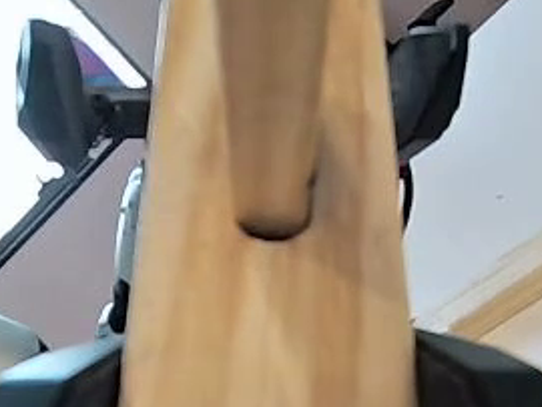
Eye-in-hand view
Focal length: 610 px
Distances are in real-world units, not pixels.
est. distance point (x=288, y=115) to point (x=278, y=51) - 0.3 in
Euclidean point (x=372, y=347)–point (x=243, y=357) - 0.7 in
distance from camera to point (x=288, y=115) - 3.0 in
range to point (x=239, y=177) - 3.3 in
